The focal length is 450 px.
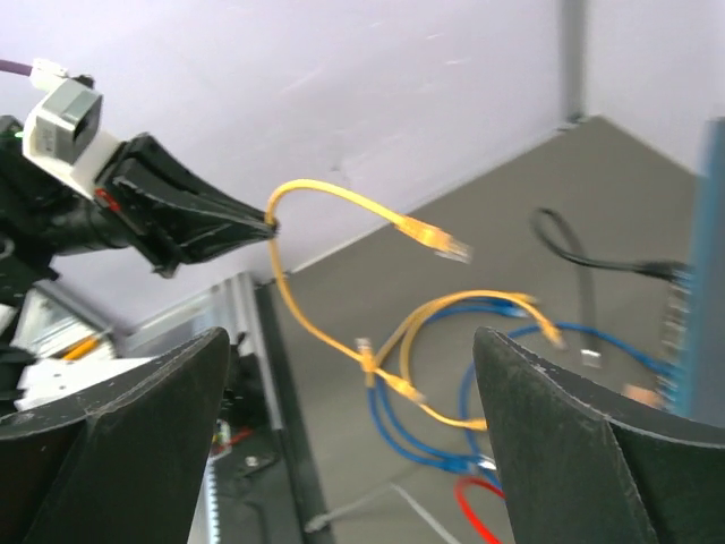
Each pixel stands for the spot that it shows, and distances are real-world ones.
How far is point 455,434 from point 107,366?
45.4 cm

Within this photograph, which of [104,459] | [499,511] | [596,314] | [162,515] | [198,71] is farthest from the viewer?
[198,71]

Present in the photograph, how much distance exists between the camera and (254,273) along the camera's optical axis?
0.915 metres

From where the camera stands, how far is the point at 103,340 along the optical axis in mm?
875

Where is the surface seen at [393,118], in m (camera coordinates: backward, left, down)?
(-0.782, -0.055, -0.277)

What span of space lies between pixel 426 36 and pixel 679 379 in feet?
2.091

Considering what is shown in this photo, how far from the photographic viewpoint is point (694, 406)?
0.235m

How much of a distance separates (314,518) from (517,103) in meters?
0.778

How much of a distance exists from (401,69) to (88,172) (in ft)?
1.822

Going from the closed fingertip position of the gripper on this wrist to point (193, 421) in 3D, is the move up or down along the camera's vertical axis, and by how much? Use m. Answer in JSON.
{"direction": "down", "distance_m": 0.018}

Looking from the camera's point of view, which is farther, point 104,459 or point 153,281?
point 153,281

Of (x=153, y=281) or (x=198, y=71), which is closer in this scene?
(x=198, y=71)

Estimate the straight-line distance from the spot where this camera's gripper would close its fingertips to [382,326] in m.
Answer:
0.563

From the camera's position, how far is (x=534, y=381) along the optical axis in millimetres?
99

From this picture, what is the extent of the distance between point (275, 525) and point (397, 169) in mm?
627

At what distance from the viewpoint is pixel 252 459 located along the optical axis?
63.4cm

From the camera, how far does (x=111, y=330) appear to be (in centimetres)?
88.0

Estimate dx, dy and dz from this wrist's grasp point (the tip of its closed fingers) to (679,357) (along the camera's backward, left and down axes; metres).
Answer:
(-0.106, -0.188, 0.027)

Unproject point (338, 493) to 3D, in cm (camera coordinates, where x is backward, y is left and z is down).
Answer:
(-57.7, 3.2, 28.5)

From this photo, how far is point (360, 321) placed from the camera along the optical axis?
0.730 metres

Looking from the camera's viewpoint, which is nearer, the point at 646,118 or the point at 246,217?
the point at 246,217

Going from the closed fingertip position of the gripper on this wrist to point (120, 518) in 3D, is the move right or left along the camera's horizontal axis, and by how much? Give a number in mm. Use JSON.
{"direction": "left", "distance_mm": 41}

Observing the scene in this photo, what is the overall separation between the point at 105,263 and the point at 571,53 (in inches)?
36.00

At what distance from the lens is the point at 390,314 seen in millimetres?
717

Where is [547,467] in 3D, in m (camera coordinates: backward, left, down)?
(-0.092, -0.039, 0.040)

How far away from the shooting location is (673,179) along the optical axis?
2.237 ft

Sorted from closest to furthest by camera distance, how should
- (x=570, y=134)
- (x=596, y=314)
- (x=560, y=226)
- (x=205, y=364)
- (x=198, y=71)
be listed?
(x=205, y=364)
(x=596, y=314)
(x=198, y=71)
(x=560, y=226)
(x=570, y=134)
